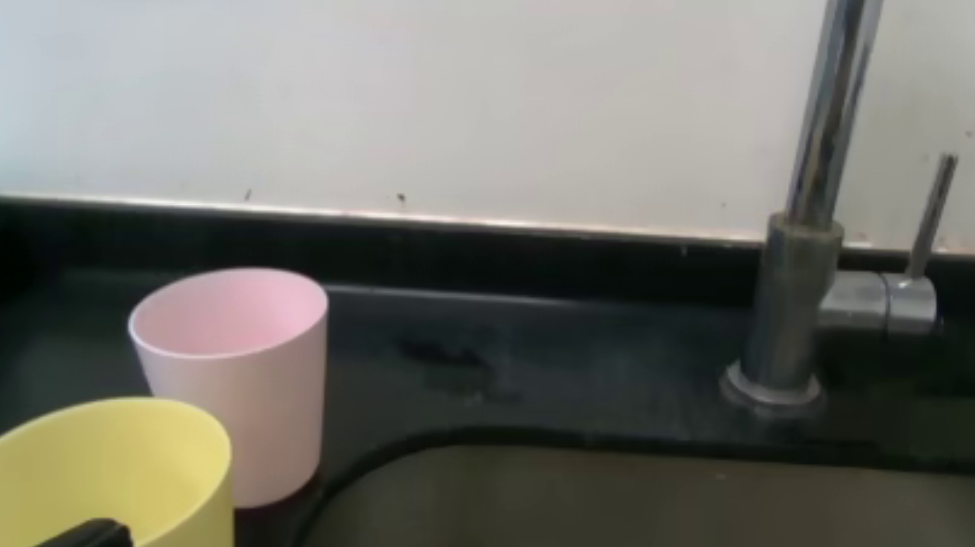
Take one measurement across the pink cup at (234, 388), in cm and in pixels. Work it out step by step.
Actual span ≈ 6.7 cm
Edges: (151, 388), (322, 388)
Span in pixels = 322 - 151 = 171 px
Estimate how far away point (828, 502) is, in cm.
40.0
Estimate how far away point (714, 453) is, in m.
0.394
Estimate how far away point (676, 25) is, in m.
0.451
